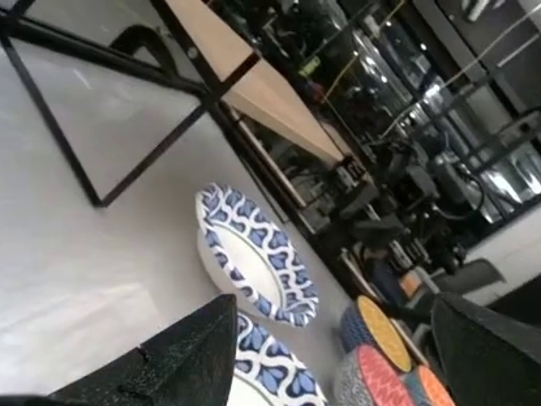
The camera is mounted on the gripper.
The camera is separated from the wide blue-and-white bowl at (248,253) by 514 mm.
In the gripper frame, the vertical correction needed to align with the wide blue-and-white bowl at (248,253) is 136 mm down.
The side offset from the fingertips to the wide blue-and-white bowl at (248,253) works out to 71 mm left.
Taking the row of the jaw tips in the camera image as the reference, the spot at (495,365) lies below it.
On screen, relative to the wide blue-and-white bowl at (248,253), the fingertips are lower.
